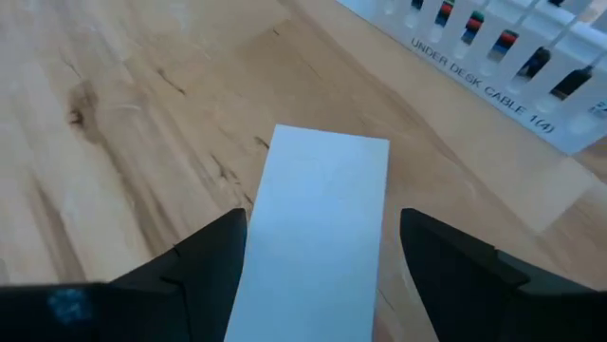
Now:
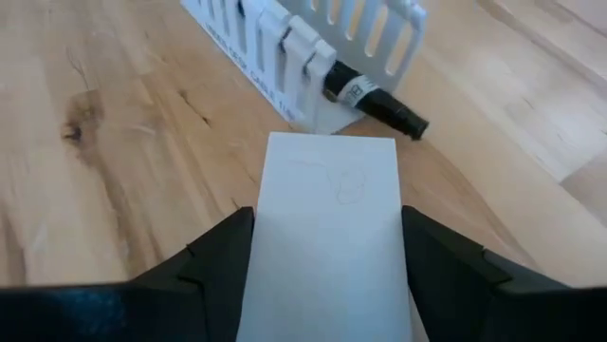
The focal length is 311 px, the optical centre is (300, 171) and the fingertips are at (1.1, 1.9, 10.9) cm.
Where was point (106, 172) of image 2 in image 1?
[108, 145]
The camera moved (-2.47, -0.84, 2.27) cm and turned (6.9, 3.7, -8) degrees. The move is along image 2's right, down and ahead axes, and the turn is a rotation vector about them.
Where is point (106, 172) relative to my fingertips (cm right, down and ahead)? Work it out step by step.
Match in image 1: (108, 145)
Lens distortion: small
Without the rotation = (108, 145) rotated by (-6.9, -3.7, 8) degrees = (84, 153)
Shift in x = 84 - 106 = -22 px
Pixels from centre = 84 - 300 = -216 px
Depth = (focal length * move right - pixels from centre * move ahead) / shift = (311 * (-2.47) - (-216) * 2.27) / (-22) = (-768.17 - (-490.32)) / (-22) = -277.85 / (-22) = 12.6 cm
Right of the camera = (x - centre x) * depth / focal length = (106 - 300) * 12.6 / 311 = -7.9 cm
Down from the camera = (y - centre y) * depth / focal length = (172 - 171) * 12.6 / 311 = 0.0 cm
From the fingertips = (right, down, depth) - fingertips = (-7.9, 0.0, 12.6) - (1.1, 1.9, 10.9) = (-9.0, -1.9, 1.7) cm
Between the fingers? no
